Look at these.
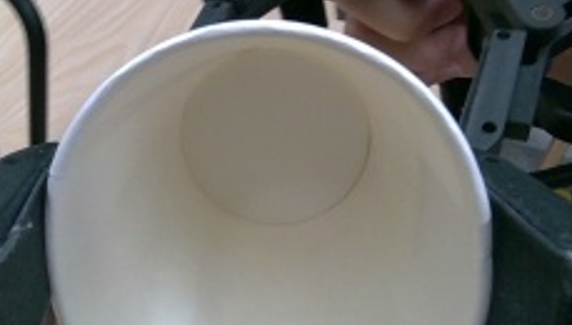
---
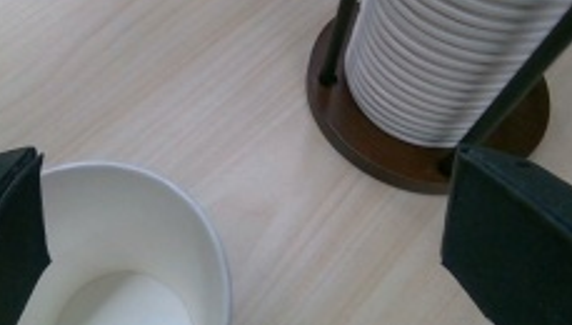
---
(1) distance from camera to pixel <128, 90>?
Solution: 9.8 inches
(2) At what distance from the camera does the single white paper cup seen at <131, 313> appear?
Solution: 8.1 inches
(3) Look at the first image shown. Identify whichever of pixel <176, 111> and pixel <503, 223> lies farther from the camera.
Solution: Pixel <176, 111>
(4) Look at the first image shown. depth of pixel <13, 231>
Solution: 2.7 inches
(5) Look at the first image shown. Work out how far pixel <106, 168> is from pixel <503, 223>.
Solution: 2.4 inches
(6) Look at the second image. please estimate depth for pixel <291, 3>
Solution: 11.3 inches
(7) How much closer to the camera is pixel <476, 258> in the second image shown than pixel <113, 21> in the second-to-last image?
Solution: 12.0 inches
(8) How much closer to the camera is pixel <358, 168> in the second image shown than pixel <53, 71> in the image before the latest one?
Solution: 3.3 inches
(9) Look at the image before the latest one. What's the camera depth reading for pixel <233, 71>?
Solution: 4.7 inches
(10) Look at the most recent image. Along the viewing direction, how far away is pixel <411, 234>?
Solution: 9.4 inches
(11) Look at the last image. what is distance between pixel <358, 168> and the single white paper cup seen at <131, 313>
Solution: 4.5 inches
